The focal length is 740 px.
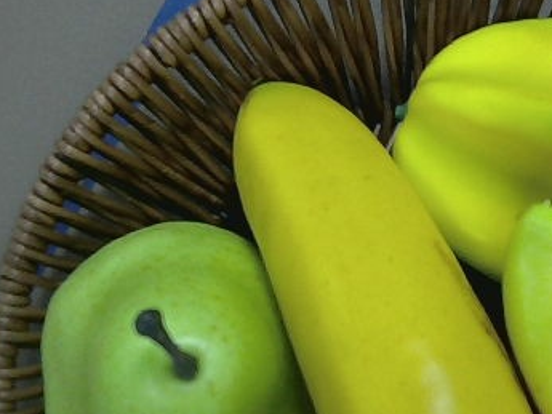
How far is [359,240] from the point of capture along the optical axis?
0.154 meters

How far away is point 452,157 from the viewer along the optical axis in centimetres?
17.2

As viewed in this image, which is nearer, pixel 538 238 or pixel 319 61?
pixel 538 238

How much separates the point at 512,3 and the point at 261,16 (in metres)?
0.069

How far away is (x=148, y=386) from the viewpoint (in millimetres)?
162

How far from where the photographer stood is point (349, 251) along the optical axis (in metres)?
0.153

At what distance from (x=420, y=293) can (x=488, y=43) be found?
0.065m

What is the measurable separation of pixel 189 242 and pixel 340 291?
1.74 inches

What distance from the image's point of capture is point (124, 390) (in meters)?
0.163

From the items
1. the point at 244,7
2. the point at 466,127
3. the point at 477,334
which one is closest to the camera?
the point at 477,334

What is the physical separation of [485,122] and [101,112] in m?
0.101

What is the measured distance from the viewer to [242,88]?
21.5cm

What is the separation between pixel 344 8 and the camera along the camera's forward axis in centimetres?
20.7

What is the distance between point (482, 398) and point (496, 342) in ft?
0.054

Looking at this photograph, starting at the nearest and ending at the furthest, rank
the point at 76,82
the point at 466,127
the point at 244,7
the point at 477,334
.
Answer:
1. the point at 477,334
2. the point at 466,127
3. the point at 244,7
4. the point at 76,82

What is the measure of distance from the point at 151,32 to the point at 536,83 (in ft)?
0.423

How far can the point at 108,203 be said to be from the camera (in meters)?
0.214

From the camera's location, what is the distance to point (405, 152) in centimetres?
18.1

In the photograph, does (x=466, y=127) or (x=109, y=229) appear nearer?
(x=466, y=127)

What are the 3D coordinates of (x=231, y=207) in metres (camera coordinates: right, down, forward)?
(-0.013, 0.000, 0.226)

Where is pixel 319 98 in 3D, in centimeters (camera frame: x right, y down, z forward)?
(1.1, -2.8, 19.0)

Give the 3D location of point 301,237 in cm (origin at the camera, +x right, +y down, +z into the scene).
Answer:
(0.6, 0.7, 16.0)

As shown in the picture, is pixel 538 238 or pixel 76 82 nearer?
pixel 538 238
